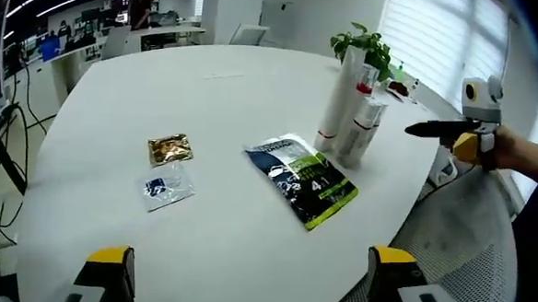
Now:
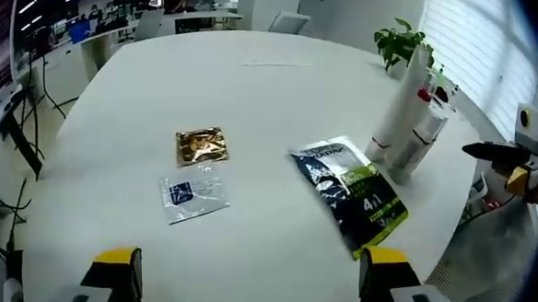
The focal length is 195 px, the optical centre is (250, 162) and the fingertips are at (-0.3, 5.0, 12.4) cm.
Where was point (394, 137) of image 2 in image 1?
[338, 128]
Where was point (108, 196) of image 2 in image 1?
[93, 196]
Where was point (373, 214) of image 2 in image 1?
[322, 193]
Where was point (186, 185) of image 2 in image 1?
[159, 180]
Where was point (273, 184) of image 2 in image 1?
[231, 175]
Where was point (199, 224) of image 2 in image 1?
[172, 210]
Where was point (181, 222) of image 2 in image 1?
[157, 209]
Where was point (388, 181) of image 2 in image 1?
[336, 167]
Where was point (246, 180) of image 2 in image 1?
[208, 174]
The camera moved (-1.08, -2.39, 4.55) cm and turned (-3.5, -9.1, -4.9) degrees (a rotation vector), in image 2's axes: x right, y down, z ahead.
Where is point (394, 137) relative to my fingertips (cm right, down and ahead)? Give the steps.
In image 1: (338, 128)
Lens distortion: too large to triangulate
Depth by eye ~ 22.3 cm
Right of the camera ~ 20.8 cm
Down from the camera ~ -3.6 cm
From the fingertips = (right, down, depth) - fingertips = (20.8, -3.6, 22.3) - (-0.3, 5.0, 12.4) = (21.1, -8.6, 9.9) cm
Would the fingertips close on that exact spot? no
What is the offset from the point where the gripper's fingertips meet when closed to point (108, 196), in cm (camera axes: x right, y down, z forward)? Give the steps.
In image 1: (93, 196)
Lens distortion: too large to triangulate
Depth by eye ~ 18.0 cm
Right of the camera ~ -16.5 cm
Down from the camera ~ 4.0 cm
From the fingertips = (right, down, depth) - fingertips = (-16.5, 4.0, 18.0) - (-0.3, 5.0, 12.4) = (-16.2, -1.0, 5.6) cm
Would the fingertips close on that exact spot? no
